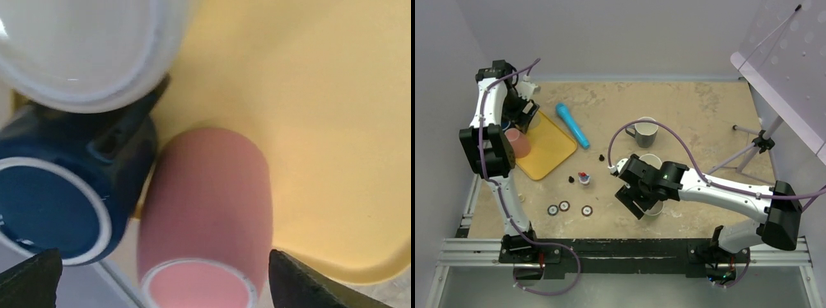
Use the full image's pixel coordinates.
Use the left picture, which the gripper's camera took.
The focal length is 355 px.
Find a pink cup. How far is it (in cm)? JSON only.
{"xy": [202, 211], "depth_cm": 17.1}
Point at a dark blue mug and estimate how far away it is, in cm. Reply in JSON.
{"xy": [47, 195], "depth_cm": 16.7}
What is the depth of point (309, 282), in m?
0.102
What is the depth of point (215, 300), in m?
0.171
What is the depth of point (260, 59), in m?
0.199
